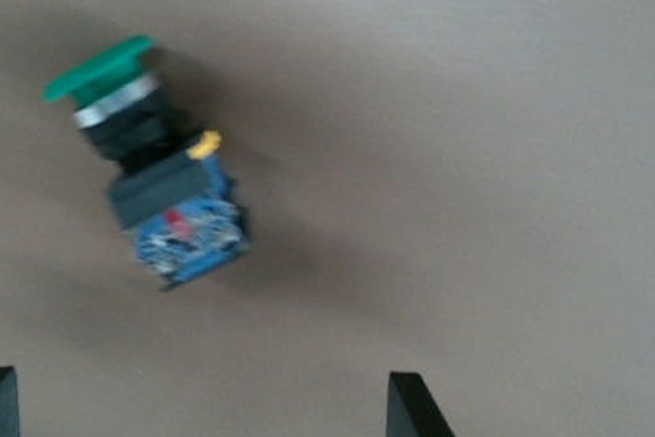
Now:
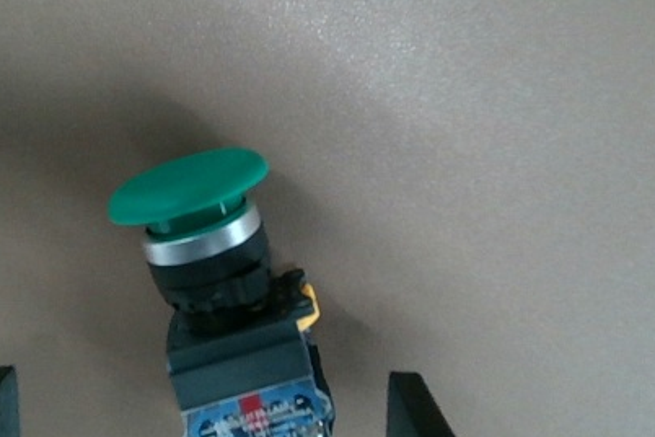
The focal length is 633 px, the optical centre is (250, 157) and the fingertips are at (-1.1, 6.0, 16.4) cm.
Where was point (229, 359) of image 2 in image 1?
[149, 187]
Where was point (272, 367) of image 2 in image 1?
[181, 187]
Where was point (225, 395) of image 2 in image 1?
[151, 213]
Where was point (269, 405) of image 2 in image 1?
[185, 216]
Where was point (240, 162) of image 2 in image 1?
[132, 41]
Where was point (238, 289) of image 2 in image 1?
[144, 132]
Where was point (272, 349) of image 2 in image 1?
[179, 173]
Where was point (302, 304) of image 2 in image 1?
[198, 136]
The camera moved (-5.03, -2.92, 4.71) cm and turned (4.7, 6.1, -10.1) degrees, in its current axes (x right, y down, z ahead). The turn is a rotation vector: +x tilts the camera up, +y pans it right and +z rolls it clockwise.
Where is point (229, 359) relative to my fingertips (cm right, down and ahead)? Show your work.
Same point in image 1: (149, 187)
Lens distortion: small
Corrected for the turn = (149, 187) rotated by (-4.7, -6.1, 10.1) degrees = (69, 216)
Shift in x = 69 - 229 = -160 px
Pixels from centre = 69 - 250 = -181 px
Depth = (focal length * move right - pixels from centre * move ahead) / shift = (633 * (-5.03) - (-181) * 4.71) / (-160) = (-3183.99 - (-852.51)) / (-160) = -2331.48 / (-160) = 14.6 cm
Right of the camera = (x - centre x) * depth / focal length = (229 - 250) * 14.6 / 633 = -0.5 cm
Down from the camera = (y - centre y) * depth / focal length = (359 - 157) * 14.6 / 633 = 4.7 cm
From the fingertips = (right, down, depth) - fingertips = (-0.5, 4.7, 14.6) - (-1.1, 6.0, 16.4) = (0.6, -1.3, -1.8) cm
Would closing now pinch that exact spot? maybe
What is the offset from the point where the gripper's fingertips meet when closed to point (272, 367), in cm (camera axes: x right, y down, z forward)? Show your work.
Same point in image 1: (181, 187)
Lens distortion: small
Corrected for the turn = (181, 187) rotated by (-4.7, -6.1, 10.1) degrees = (102, 221)
Shift in x = 102 - 272 = -170 px
Pixels from centre = 102 - 250 = -148 px
Depth = (focal length * move right - pixels from centre * move ahead) / shift = (633 * (-5.03) - (-148) * 4.71) / (-170) = (-3183.99 - (-697.08)) / (-170) = -2486.91 / (-170) = 14.6 cm
Right of the camera = (x - centre x) * depth / focal length = (272 - 250) * 14.6 / 633 = 0.5 cm
Down from the camera = (y - centre y) * depth / focal length = (367 - 157) * 14.6 / 633 = 4.8 cm
From the fingertips = (right, down, depth) - fingertips = (0.5, 4.8, 14.6) - (-1.1, 6.0, 16.4) = (1.6, -1.2, -1.8) cm
Would closing now pinch that exact spot? maybe
